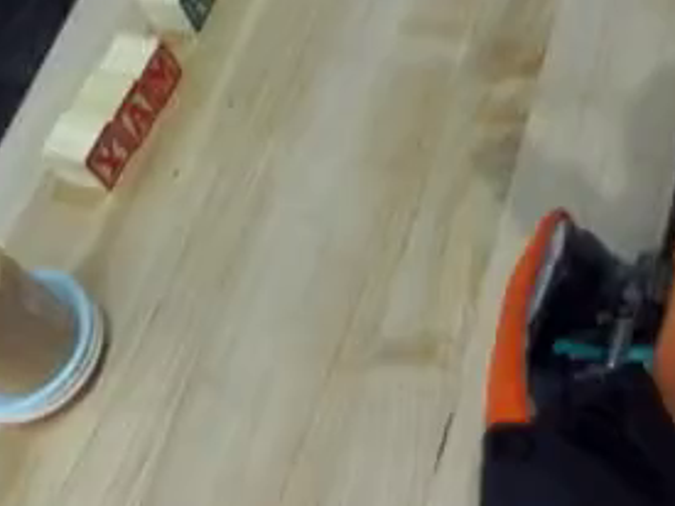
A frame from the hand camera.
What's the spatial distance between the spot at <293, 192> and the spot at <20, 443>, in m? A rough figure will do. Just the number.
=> 0.19
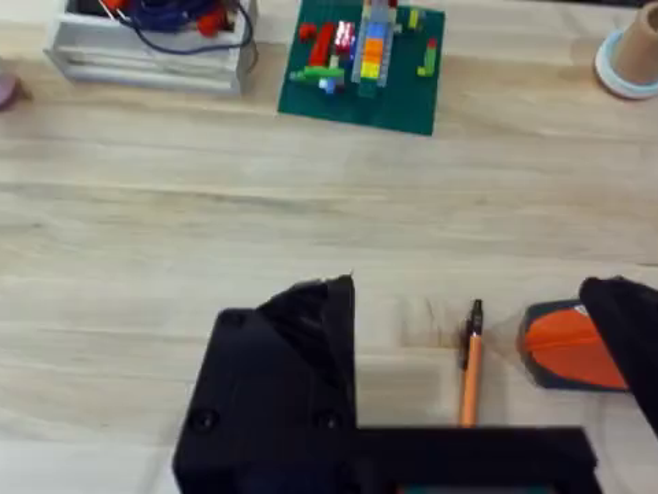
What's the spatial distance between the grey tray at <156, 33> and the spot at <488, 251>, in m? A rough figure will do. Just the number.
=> 0.38
